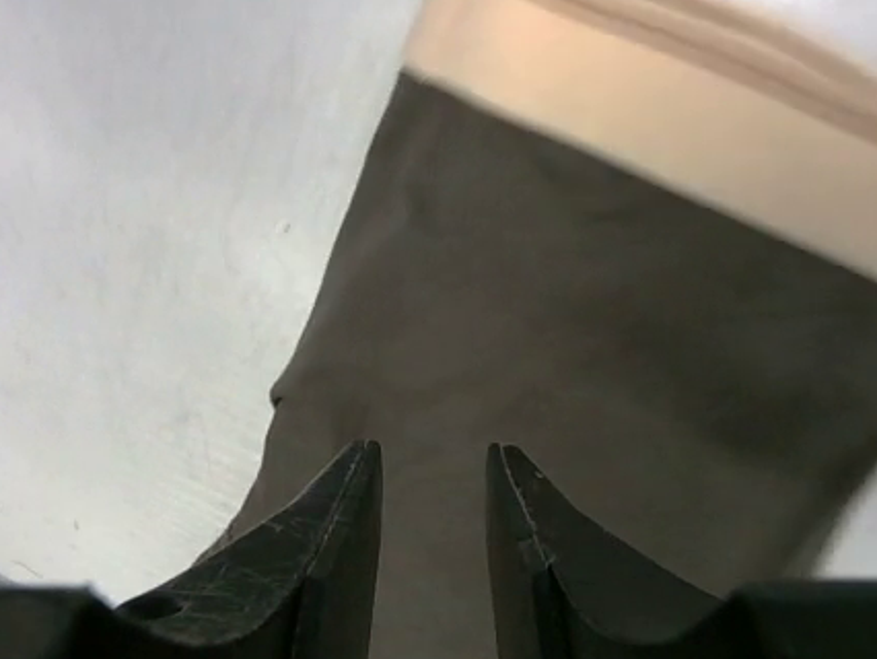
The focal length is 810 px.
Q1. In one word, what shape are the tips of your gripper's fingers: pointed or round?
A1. Pointed

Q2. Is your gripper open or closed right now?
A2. Your gripper is open.

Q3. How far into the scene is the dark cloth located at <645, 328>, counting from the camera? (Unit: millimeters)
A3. 213

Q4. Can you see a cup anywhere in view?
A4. No, there is no cup in view.

